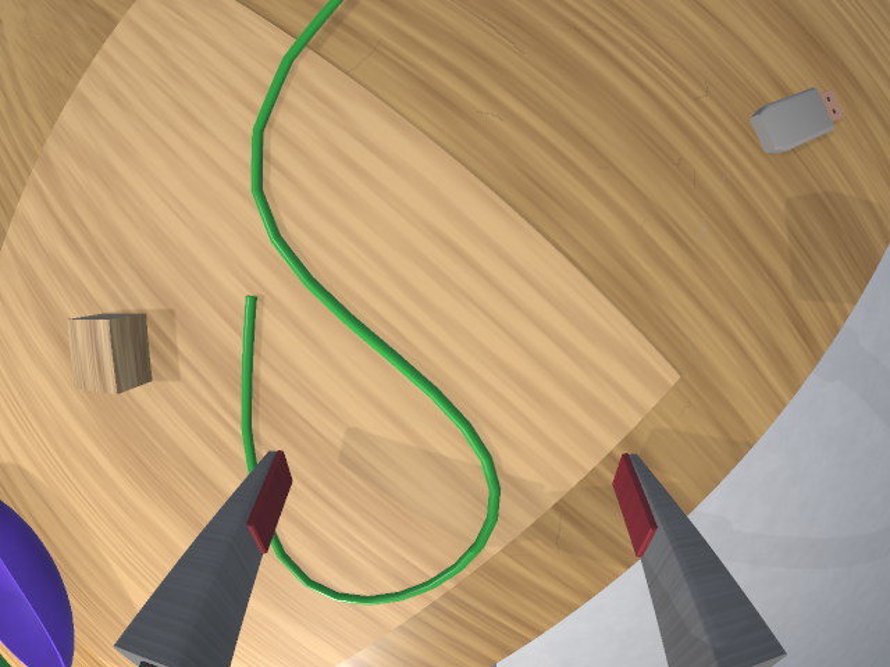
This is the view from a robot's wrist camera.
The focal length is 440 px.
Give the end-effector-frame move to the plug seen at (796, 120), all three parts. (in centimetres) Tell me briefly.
12.4 cm right, 11.2 cm up and 4.5 cm forward.
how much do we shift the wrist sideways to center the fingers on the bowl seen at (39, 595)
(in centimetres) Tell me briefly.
Looks like 22.2 cm left.
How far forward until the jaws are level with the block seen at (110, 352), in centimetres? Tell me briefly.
The block seen at (110, 352): 1.4 cm.
